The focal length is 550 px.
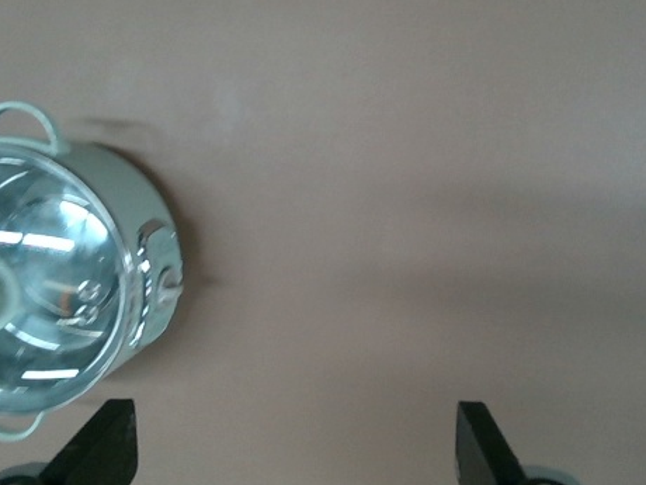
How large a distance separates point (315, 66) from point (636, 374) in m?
0.472

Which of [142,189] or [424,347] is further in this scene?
[424,347]

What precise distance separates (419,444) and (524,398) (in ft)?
0.415

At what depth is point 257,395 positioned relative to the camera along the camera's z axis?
0.616 m

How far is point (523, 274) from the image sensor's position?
572 mm

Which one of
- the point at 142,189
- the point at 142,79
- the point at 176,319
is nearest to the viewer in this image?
the point at 142,189

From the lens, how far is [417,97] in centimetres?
55.1

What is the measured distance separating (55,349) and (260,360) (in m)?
0.209

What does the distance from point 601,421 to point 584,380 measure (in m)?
0.051

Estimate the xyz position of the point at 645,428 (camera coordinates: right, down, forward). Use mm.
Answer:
(350, 201, 588)

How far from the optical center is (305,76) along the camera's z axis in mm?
556

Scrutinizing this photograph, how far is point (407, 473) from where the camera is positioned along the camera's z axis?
617 mm

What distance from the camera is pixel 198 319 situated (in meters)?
0.607

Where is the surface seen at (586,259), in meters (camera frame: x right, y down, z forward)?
(0.275, 0.017, 0.564)

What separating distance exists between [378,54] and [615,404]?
0.451m

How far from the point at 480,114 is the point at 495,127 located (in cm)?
1.9

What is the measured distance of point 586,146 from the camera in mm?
546

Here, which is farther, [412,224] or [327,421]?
[327,421]

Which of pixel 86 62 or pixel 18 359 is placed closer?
pixel 18 359

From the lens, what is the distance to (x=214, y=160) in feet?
1.893

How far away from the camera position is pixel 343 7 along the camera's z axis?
0.542 m

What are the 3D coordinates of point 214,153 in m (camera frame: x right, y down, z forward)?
(-0.115, -0.094, 0.576)

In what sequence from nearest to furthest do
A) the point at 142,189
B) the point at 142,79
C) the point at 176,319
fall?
the point at 142,189, the point at 142,79, the point at 176,319
